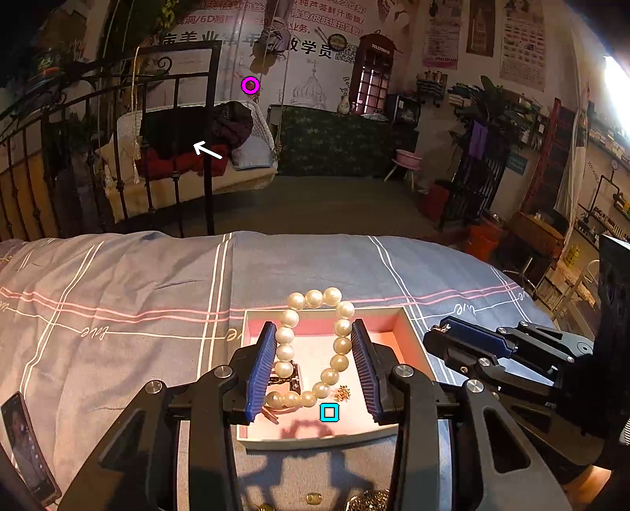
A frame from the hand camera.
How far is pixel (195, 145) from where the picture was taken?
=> Approximately 1.217 metres
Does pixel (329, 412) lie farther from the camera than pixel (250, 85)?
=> No
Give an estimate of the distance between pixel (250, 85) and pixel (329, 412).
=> Approximately 2.747 metres
